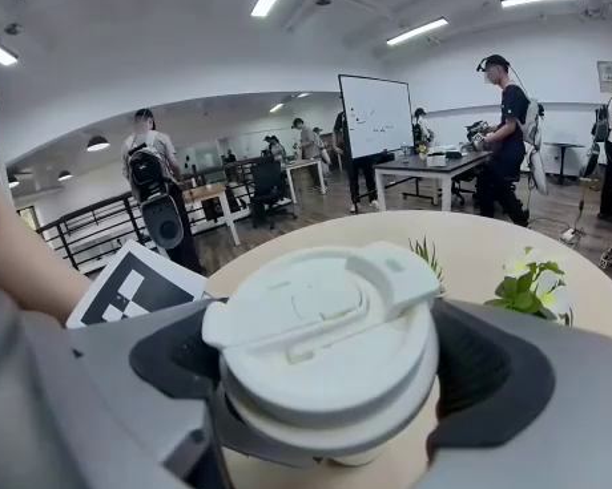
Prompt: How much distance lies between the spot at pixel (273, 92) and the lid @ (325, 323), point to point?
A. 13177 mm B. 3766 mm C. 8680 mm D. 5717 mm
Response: B

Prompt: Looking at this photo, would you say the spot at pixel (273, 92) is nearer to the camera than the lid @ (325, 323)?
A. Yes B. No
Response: B

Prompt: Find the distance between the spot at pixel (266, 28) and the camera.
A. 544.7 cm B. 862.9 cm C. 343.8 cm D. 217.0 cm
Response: D

